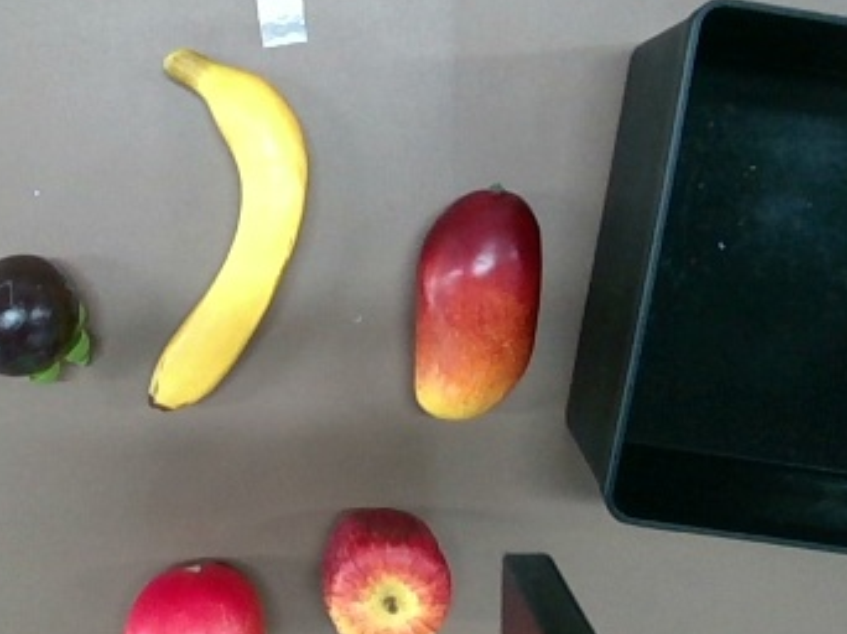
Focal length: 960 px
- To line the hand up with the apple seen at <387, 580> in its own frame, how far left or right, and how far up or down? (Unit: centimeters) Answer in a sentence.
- The alignment correction needed for the apple seen at <387, 580> in gripper coordinates is 6.1 cm right and 14.7 cm down.
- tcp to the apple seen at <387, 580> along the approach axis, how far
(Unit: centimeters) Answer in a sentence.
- For the fingertips to be even with the apple seen at <387, 580>, the arm must advance 30.2 cm.
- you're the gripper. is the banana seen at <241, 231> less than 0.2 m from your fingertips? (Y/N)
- N
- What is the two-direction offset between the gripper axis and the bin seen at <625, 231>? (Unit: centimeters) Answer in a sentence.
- Aligning the claw with the bin seen at <625, 231> in gripper coordinates takes 17.8 cm right and 2.8 cm up.
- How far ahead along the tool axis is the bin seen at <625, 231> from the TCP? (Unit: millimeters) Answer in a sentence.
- Along the tool axis, the bin seen at <625, 231> sits beyond the tool tip by 313 mm.
